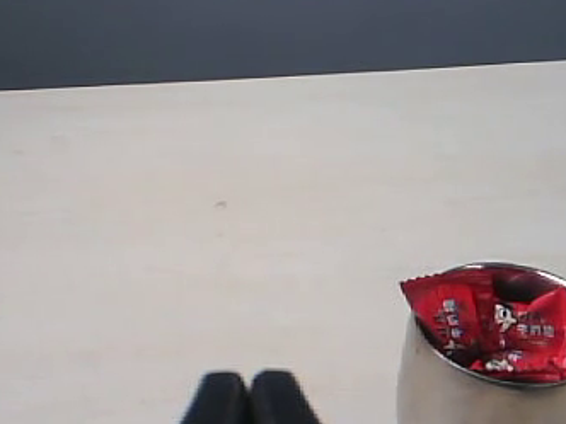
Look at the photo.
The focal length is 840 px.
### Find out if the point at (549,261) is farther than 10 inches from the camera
Yes

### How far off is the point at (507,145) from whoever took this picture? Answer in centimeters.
61.2 centimeters

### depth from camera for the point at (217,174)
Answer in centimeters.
58.5 centimeters

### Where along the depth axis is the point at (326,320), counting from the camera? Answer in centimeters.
44.3 centimeters

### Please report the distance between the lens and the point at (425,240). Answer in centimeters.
50.8 centimeters

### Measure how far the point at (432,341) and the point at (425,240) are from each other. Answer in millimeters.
189 millimeters

